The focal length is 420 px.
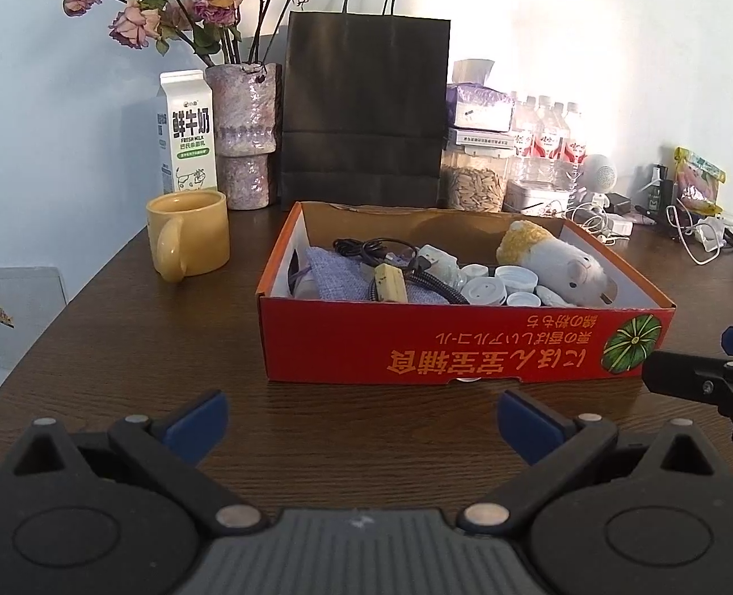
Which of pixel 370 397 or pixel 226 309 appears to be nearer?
pixel 370 397

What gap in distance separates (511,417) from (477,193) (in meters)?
0.60

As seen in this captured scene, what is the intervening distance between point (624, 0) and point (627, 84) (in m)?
0.20

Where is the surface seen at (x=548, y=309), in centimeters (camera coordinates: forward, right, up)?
(27.0, 12.4, -0.9)

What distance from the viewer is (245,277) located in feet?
1.47

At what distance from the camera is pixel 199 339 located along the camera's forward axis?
1.119 ft

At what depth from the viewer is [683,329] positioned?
0.39 meters

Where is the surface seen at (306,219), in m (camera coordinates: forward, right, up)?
(0.467, -0.067, 0.087)

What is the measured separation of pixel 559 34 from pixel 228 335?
0.79 m

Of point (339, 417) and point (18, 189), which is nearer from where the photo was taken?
point (339, 417)

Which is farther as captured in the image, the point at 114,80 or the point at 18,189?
the point at 18,189

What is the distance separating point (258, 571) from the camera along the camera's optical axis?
0.05 metres

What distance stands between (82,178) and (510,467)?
885 millimetres

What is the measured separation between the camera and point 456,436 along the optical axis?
26.0cm

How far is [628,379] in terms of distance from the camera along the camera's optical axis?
1.019 feet

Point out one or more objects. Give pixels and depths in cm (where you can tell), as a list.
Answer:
- milk carton (186, 135): 53.9 cm
- red cardboard box (441, 350): 28.3 cm
- yellow mug (188, 234): 41.4 cm
- dark wooden table (140, 353): 31.5 cm
- seed jar (475, 183): 66.0 cm
- black cable (367, 251)

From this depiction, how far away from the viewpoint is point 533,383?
1.008 ft

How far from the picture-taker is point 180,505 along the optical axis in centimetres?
6.2
